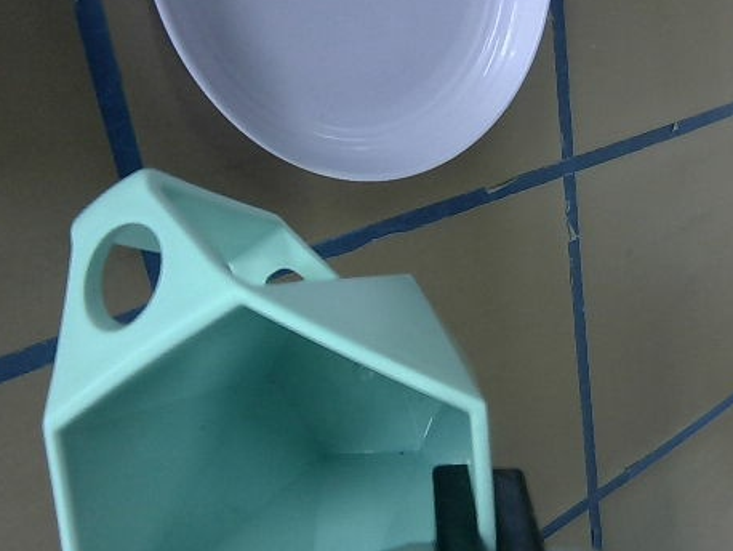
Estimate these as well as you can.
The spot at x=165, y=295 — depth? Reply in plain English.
The range from the camera to the spot at x=165, y=295 is 16.5cm.
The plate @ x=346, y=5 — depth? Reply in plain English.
The range from the camera to the plate @ x=346, y=5 is 33.2cm.
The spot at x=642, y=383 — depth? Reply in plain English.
The range from the camera to the spot at x=642, y=383 is 53.4cm.
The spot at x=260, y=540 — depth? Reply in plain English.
The range from the camera to the spot at x=260, y=540 is 20.1cm.
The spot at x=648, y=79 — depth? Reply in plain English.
The range from the camera to the spot at x=648, y=79 is 45.7cm.
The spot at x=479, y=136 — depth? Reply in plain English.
The range from the camera to the spot at x=479, y=136 is 36.2cm.
